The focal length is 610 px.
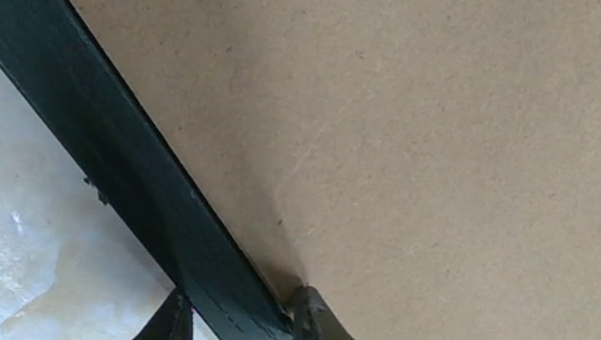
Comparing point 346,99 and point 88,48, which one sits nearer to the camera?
point 88,48

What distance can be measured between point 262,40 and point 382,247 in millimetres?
62

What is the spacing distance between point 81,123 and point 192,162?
2.4 centimetres

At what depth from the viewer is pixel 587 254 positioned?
178 millimetres

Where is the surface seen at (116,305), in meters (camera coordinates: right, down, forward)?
(-0.045, 0.033, 0.144)

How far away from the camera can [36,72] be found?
113mm

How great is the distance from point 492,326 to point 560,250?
1.13 inches

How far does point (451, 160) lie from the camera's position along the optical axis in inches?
5.92

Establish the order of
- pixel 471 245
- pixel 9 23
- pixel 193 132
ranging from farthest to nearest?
pixel 471 245 → pixel 193 132 → pixel 9 23

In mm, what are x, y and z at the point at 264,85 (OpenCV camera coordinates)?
(-8, -17, 128)

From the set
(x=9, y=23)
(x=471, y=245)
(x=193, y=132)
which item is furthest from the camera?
(x=471, y=245)

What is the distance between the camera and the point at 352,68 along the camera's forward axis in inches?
5.22

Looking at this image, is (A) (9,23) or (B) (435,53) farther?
(B) (435,53)

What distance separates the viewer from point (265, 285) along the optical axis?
0.151 m

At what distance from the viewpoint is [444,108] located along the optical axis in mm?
144

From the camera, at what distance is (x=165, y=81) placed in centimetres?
12.2

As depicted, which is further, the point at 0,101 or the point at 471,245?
the point at 471,245

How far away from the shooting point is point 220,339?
0.505 ft

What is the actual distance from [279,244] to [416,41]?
0.055 metres

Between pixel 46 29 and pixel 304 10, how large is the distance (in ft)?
0.162

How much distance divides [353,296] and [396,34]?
67 mm

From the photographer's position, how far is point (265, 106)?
0.429 feet

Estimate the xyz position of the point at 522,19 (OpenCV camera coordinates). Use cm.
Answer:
(4.7, -3.2, 14.0)
